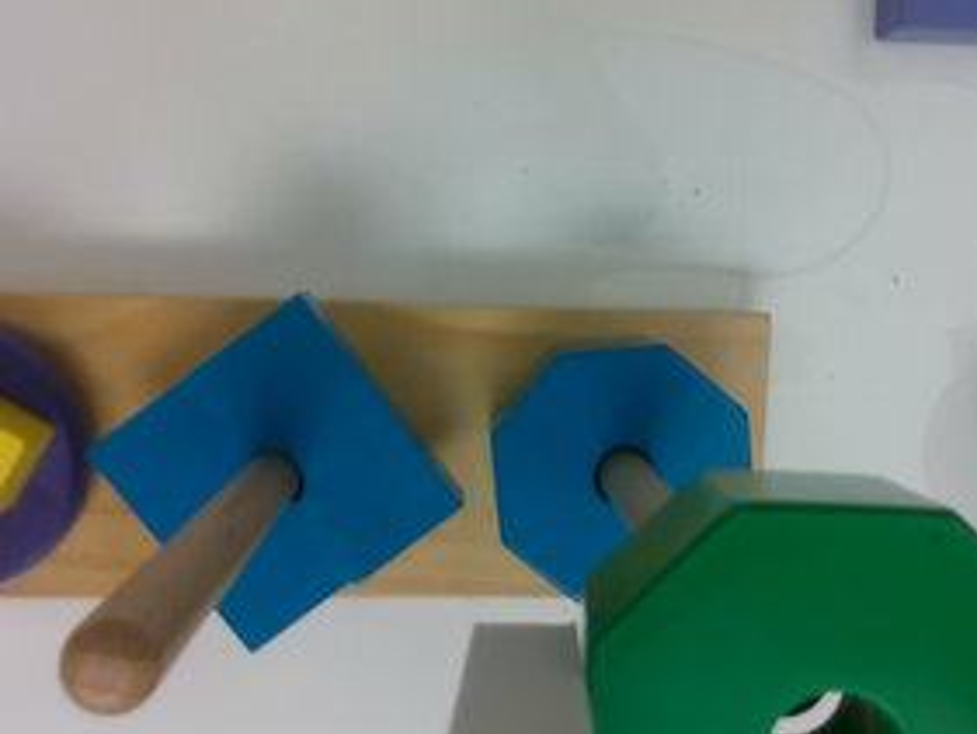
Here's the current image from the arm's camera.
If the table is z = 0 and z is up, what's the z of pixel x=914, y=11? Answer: 17 millimeters
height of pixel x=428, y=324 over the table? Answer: 18 millimeters
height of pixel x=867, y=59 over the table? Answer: 0 millimeters
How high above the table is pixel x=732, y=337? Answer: 17 millimeters
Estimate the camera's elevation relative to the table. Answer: 329 millimeters
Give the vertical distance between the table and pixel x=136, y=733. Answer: 0 millimeters
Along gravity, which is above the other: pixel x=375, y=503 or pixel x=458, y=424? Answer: Pixel x=375, y=503
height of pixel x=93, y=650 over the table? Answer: 185 millimeters
